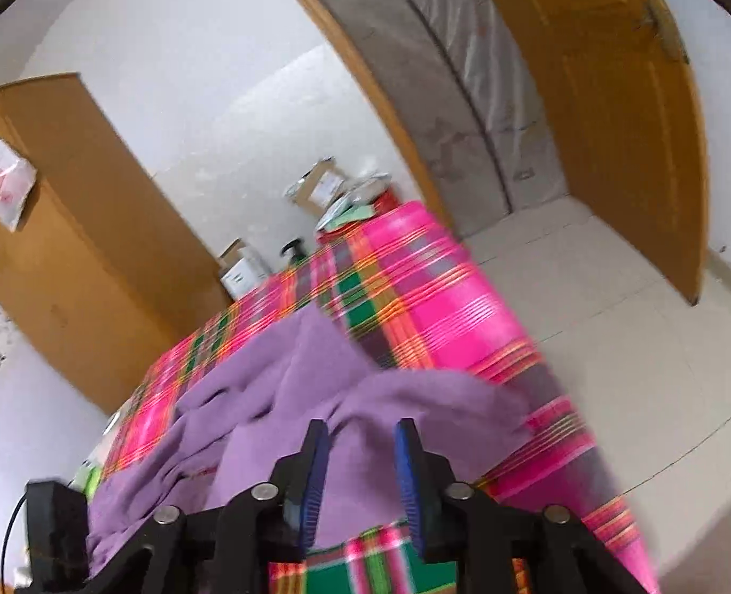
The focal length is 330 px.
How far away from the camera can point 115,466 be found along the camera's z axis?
430 mm

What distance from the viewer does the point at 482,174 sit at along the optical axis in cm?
159.1

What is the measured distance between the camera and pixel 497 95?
1.345 meters

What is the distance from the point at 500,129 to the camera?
144.9 centimetres

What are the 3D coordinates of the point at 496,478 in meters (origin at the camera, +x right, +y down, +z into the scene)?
(0.080, 0.106, 0.164)

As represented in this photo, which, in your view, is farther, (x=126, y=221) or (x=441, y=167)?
(x=441, y=167)

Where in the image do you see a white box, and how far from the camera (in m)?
(244, 270), 1.372 m

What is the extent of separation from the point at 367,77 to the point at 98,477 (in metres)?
1.672

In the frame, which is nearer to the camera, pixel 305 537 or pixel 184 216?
pixel 305 537

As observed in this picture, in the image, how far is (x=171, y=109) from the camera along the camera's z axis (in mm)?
1061

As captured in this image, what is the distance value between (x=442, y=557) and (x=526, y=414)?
5.93 inches

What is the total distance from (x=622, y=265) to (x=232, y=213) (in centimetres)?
169.3

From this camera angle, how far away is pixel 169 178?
123.4cm

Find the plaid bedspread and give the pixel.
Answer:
(420, 310)

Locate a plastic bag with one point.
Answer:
(1, 184)

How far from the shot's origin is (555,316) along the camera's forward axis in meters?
1.069

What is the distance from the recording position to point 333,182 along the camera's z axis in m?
1.175

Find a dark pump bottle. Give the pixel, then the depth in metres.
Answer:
(293, 251), 1.441 metres

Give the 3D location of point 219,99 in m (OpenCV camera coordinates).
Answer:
(-0.585, -0.839, 1.078)

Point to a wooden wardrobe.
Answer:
(73, 256)

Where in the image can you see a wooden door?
(628, 112)

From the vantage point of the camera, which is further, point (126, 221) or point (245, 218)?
point (245, 218)

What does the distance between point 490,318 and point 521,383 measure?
7.7 cm
